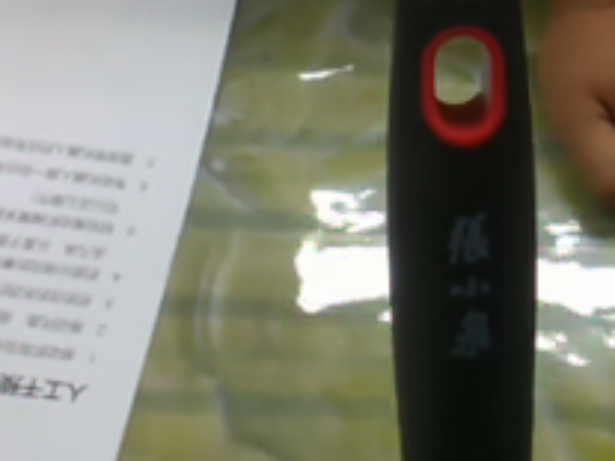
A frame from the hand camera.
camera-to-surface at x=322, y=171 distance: 58.5 centimeters
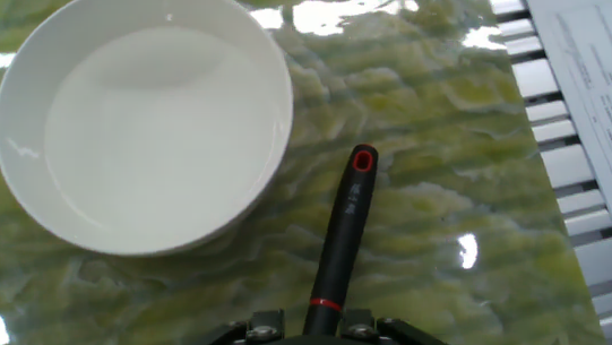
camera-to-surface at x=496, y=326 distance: 37.4 centimeters
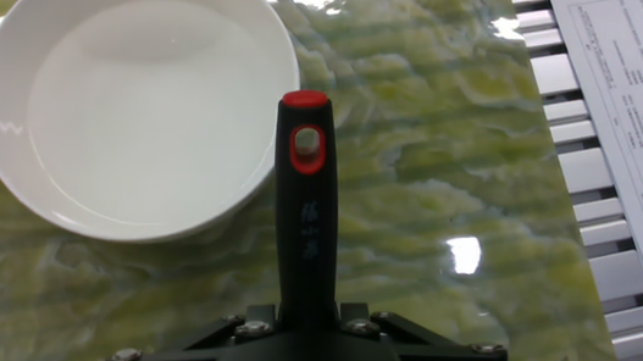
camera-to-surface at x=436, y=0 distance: 44.1 centimeters
